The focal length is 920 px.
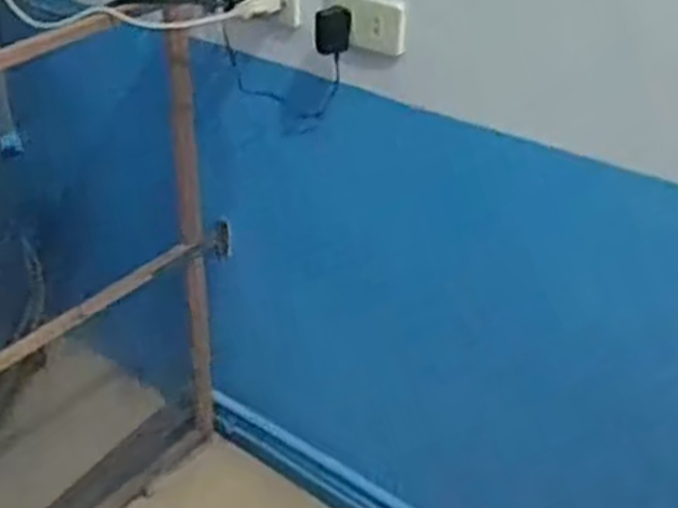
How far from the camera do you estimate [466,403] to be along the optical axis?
1.505 metres

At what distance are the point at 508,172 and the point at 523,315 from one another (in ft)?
0.761

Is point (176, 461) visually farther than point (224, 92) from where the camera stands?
Yes

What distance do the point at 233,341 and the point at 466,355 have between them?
440 mm

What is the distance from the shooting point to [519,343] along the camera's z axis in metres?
1.414

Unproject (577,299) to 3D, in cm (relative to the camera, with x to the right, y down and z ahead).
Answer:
(33.4, 6.4, 131.7)

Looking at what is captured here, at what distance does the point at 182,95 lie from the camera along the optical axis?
1.405m

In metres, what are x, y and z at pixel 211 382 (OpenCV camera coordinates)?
(-0.241, 0.244, 1.723)

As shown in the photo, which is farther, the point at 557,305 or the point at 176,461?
the point at 176,461

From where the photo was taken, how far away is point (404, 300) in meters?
1.500

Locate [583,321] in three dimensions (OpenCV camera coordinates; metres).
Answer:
(0.345, 0.095, 1.326)

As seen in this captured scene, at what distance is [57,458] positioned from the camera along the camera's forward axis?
171.6 cm

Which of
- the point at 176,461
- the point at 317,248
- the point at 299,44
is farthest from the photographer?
the point at 176,461

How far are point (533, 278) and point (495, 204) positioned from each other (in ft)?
0.404

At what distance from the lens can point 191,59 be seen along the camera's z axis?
1.356m

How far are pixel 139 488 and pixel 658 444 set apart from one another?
0.900 m

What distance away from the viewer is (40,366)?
172.8 centimetres

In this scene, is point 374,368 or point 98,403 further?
point 98,403

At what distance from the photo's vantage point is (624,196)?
118.7cm

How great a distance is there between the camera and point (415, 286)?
4.863 ft

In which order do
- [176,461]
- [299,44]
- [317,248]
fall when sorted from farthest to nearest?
[176,461] > [317,248] > [299,44]

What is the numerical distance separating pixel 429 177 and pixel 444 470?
20.31 inches

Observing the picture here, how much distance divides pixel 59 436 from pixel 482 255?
892mm
